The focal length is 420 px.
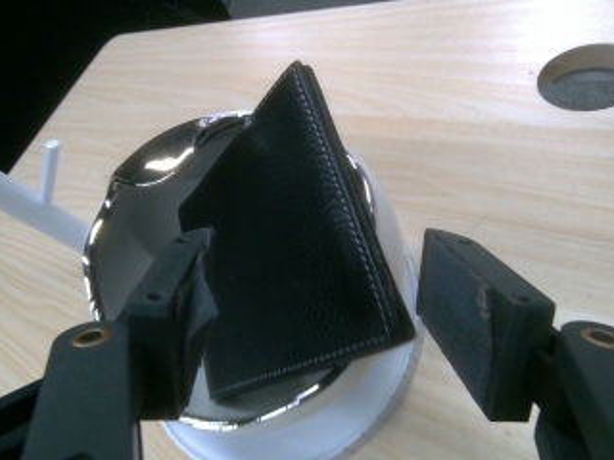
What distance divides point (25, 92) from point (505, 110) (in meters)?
0.922

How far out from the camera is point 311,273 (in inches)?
5.39

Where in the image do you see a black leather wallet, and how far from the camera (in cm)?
[304, 250], 14.0 cm

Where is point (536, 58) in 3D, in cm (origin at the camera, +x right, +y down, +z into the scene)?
(13.6, -10.2, 25.6)

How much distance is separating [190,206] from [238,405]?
0.311ft

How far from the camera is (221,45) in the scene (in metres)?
0.409

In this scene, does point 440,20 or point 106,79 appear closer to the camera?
point 440,20

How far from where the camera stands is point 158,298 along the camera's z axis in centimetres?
7.3

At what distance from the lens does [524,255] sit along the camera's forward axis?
207 mm

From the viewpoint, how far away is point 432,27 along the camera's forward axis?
0.989ft

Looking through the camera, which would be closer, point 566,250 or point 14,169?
point 566,250

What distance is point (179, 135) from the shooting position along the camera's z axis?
0.532ft

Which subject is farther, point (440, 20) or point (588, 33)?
point (440, 20)

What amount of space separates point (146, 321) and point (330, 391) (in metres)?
0.097

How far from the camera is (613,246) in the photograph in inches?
7.67

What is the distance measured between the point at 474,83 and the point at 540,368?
0.233 metres

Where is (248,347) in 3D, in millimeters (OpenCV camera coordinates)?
(-23, 45, 158)

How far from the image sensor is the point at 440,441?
0.607ft
